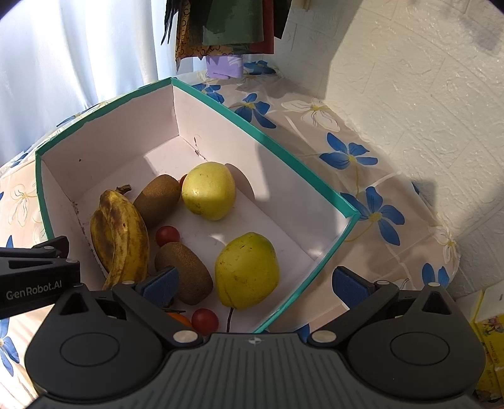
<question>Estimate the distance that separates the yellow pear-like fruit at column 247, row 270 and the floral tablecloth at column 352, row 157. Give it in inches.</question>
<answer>Approx. 11.0 in.</answer>
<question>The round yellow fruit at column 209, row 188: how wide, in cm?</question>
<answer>Approx. 6.1 cm.</answer>
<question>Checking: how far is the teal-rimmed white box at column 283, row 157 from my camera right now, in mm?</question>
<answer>Approx. 206 mm.</answer>
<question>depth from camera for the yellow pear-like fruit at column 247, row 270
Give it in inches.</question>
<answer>Approx. 7.7 in.</answer>
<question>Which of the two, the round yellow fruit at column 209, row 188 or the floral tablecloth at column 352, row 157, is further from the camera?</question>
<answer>The floral tablecloth.</answer>
